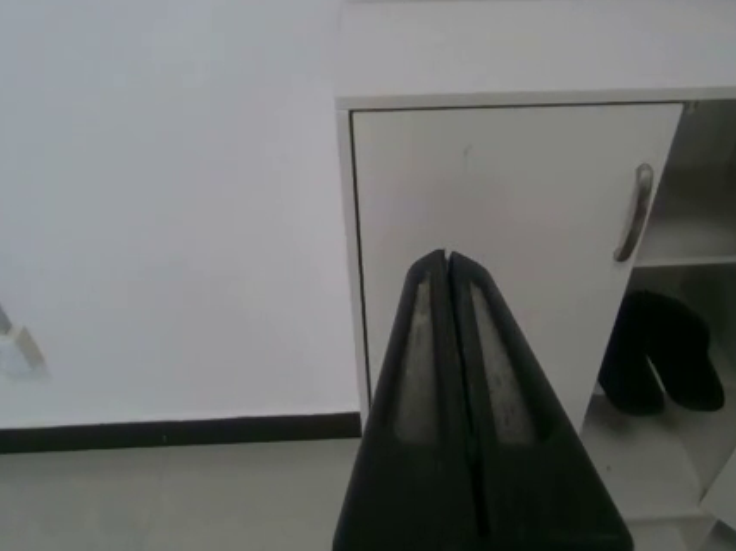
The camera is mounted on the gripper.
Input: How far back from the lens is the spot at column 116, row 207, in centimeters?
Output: 70.9 centimeters
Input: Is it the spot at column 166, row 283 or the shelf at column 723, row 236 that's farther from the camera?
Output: the spot at column 166, row 283
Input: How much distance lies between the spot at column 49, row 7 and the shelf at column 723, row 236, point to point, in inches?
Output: 27.7 inches
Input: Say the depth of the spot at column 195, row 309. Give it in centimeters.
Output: 80.9 centimeters
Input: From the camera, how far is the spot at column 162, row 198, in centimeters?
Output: 70.3 centimeters
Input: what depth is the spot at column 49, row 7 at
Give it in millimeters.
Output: 577 millimeters
